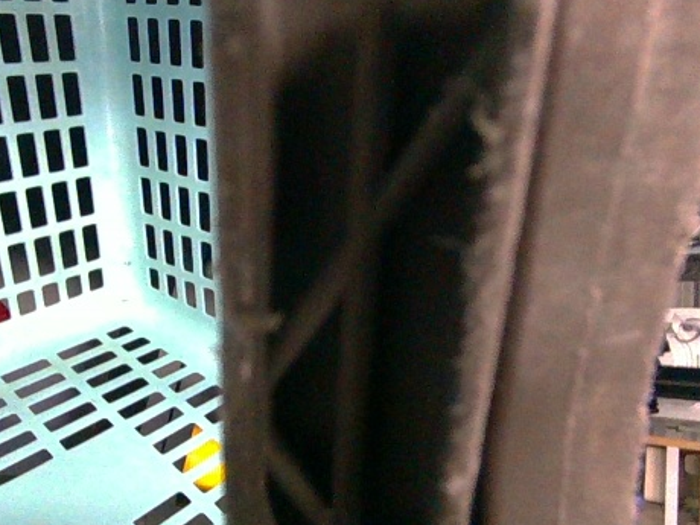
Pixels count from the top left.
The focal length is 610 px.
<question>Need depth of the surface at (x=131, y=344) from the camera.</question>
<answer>32.0 centimetres.</answer>
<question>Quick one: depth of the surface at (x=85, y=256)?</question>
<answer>31.2 centimetres, roughly.</answer>
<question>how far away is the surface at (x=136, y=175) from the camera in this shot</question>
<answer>I'd say 31.4 centimetres.</answer>
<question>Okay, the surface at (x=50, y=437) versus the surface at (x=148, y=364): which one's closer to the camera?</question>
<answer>Pretty sure it's the surface at (x=50, y=437).</answer>
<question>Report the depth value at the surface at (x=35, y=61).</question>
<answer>Its depth is about 26.9 centimetres.</answer>
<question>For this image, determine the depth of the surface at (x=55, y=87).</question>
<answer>The camera is 27.8 centimetres from the surface at (x=55, y=87).</answer>
